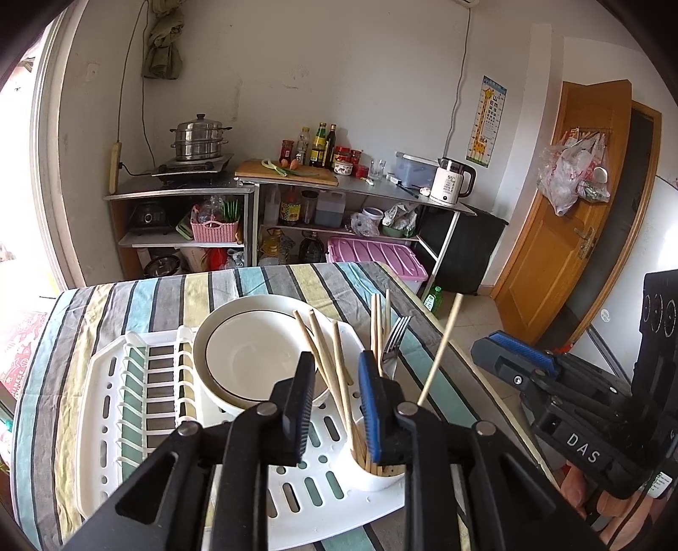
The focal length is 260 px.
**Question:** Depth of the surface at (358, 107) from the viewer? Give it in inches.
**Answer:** 47.4 in

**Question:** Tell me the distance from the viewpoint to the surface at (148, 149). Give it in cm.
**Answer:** 102.9 cm

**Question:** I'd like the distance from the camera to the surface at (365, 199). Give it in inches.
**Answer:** 61.3 in

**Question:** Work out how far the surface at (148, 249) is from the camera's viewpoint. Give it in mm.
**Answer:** 1168 mm

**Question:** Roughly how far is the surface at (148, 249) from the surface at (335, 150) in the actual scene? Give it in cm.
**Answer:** 118.9 cm

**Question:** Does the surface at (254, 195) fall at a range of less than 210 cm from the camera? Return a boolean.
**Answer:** true

